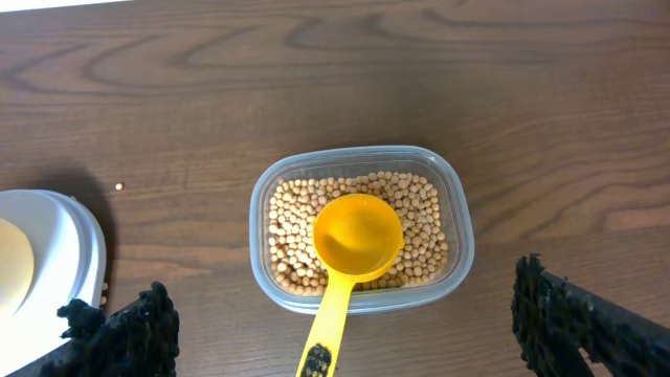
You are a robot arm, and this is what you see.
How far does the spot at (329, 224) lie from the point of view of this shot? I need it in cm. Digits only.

25.8

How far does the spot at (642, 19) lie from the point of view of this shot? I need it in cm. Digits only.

40.6

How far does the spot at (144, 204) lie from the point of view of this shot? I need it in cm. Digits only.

33.1

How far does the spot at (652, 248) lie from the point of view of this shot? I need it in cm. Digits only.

30.8

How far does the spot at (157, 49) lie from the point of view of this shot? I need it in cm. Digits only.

39.9

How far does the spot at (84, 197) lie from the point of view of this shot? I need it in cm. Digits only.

33.5

